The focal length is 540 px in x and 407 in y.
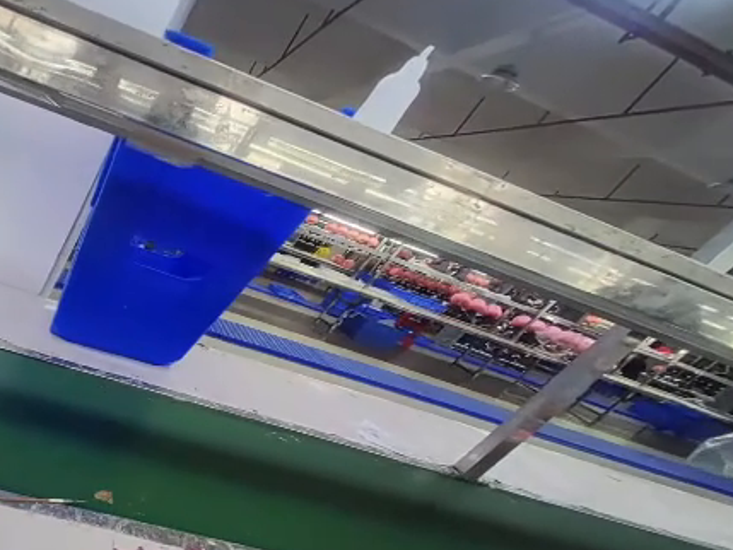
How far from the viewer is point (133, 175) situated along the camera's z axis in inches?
32.95

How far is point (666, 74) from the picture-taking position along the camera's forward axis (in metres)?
6.882

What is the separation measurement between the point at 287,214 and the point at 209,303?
0.740ft

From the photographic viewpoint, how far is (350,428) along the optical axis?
1.131 meters

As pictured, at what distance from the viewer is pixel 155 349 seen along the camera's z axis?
3.069 ft

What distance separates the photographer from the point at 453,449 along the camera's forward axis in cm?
129.2

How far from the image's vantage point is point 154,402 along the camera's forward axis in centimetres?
78.3

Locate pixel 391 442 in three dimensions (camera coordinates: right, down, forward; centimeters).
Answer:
(6.6, 44.8, 116.2)

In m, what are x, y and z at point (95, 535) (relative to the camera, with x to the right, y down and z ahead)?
(-0.230, 0.317, 0.414)

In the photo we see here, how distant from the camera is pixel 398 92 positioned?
50.7 cm

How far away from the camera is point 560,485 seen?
1.458 meters

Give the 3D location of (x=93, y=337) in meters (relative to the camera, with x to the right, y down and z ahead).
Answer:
(-0.457, 0.126, 0.883)

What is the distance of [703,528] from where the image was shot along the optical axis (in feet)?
5.672
